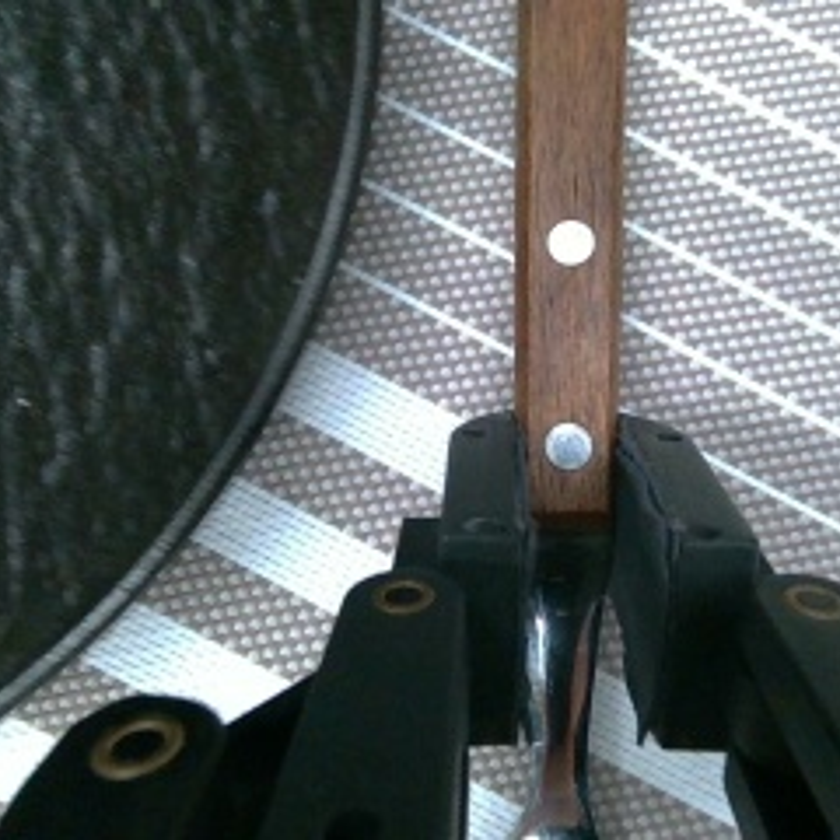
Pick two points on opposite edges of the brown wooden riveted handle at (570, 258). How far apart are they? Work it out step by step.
Real size ≈ 1.2 cm
Opposite edges: (516, 257), (618, 259)
Apparent size = √((618 − 516)² + (259 − 257)²) = 102 px
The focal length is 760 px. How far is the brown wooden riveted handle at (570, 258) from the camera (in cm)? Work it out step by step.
Distance from the camera = focal length × real size ÷ apparent size = 760 × 1.2 ÷ 102 = 8.9 cm
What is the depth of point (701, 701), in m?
0.07
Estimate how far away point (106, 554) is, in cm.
8.9
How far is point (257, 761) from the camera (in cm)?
6.1
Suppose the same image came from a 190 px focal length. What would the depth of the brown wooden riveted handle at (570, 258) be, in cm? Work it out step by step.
Distance from the camera = focal length × real size ÷ apparent size = 190 × 1.2 ÷ 102 = 2.2 cm
